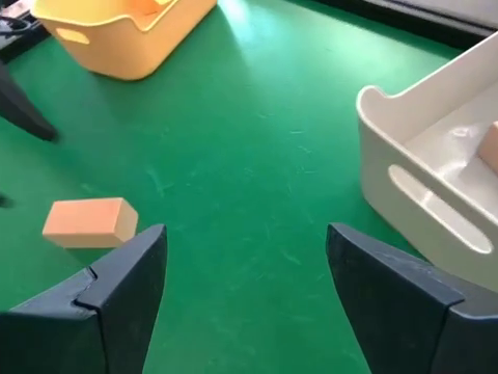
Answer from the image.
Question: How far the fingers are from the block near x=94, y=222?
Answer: about 16.8 cm

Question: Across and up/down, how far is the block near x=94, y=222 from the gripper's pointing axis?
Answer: left: 10.3 cm; down: 5.6 cm

